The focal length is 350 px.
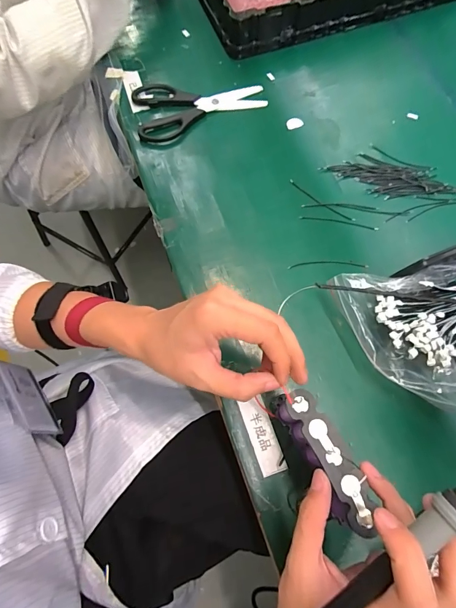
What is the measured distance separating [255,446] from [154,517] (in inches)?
6.78

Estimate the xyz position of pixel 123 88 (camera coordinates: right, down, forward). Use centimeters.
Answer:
(-15.7, -32.4, 51.9)

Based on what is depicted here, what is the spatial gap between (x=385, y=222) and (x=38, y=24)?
0.526m

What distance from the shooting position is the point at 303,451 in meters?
0.328

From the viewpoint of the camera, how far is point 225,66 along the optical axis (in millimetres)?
538

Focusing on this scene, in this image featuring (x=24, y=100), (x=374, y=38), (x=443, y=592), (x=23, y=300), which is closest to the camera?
(x=443, y=592)

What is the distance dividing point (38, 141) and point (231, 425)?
650 millimetres

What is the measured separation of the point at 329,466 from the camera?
10.44 inches

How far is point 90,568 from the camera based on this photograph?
0.425 m

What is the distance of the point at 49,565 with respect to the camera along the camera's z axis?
0.309m

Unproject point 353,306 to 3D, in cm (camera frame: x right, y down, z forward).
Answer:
(12.6, 0.2, 35.1)

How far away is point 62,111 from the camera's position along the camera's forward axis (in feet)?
2.212

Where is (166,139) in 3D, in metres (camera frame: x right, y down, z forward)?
(-0.086, -0.232, 0.490)

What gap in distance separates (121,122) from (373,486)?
20.98 inches

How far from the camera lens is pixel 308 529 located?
0.253 meters

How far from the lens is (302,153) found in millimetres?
479

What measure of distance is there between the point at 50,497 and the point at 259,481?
20.1 cm

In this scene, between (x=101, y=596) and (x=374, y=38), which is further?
(x=374, y=38)

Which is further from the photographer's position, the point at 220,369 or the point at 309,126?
the point at 309,126

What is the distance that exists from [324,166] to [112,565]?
0.568m

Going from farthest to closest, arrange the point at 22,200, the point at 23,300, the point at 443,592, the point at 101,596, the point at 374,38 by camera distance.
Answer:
the point at 22,200 → the point at 374,38 → the point at 101,596 → the point at 23,300 → the point at 443,592

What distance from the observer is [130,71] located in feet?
1.766

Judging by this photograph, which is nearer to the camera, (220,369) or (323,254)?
(220,369)
